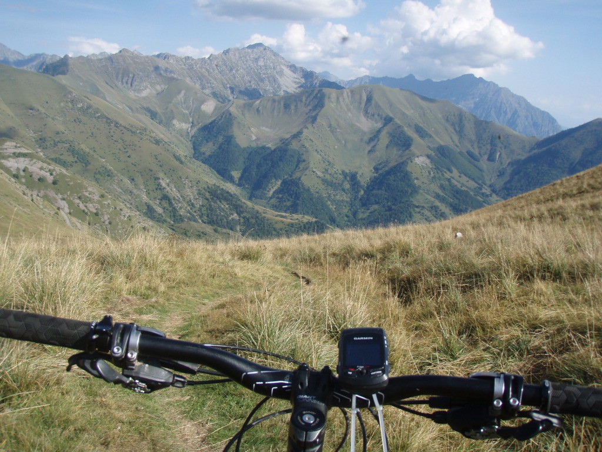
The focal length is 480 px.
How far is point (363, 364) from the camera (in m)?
0.542
